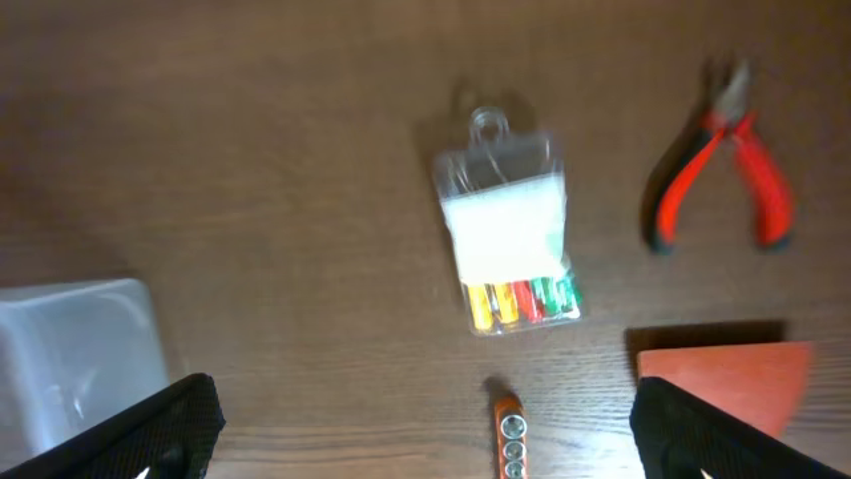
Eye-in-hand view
Does reaching the pliers mean moving the hand left or right?
Answer:
Right.
From the hand camera, give the pliers's vertical offset from the gripper centerline.
Answer:
3.2 cm up.
You're trying to reach the white label. Move left or right?
Answer:
Right.
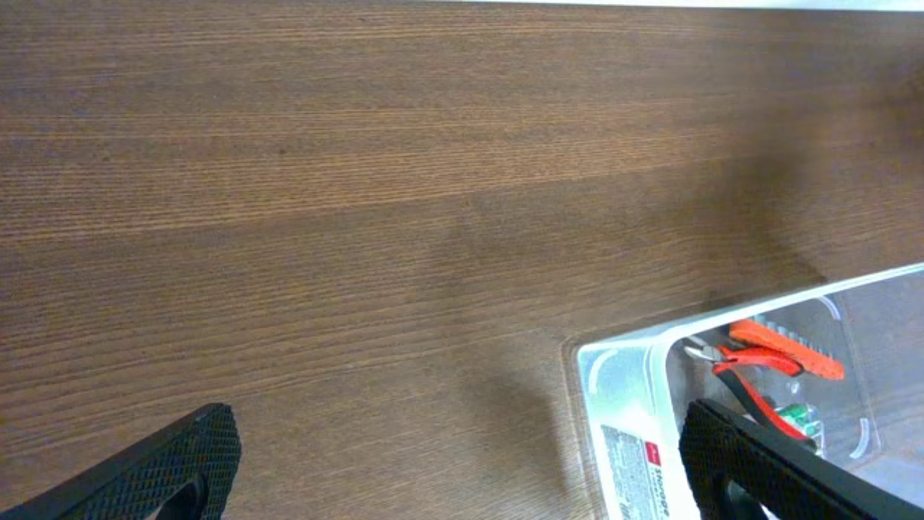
Does reaching the pliers mean moving the hand left or right?
Answer:
Right.
From the hand camera, give the white label's vertical offset from the gripper centerline.
Answer:
15.5 cm down.
You're trying to reach the container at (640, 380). Move left or right?
Answer:
Right.
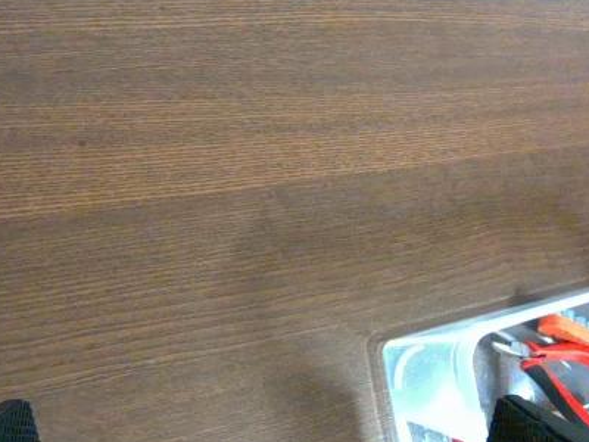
Does reaching the pliers mean moving the hand left or right?
Answer:
Right.
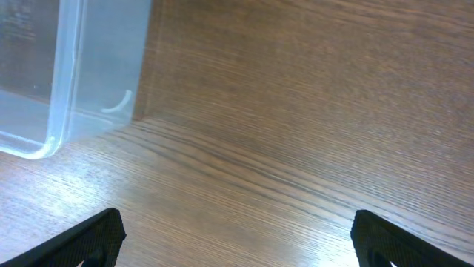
Does reaching the container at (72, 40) mean moving the hand left or right?
Answer:
Left.
